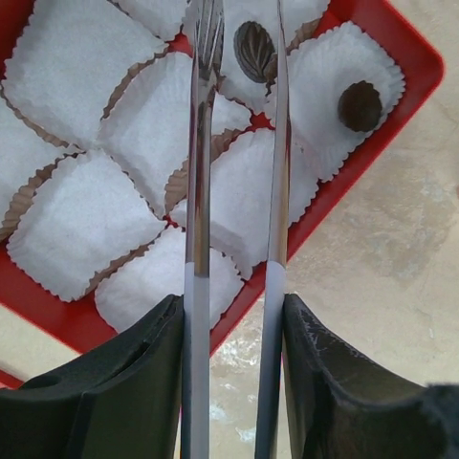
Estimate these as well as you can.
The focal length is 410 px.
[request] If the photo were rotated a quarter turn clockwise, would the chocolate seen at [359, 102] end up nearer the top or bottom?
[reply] Bottom
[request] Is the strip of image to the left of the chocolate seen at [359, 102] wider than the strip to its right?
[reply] Yes
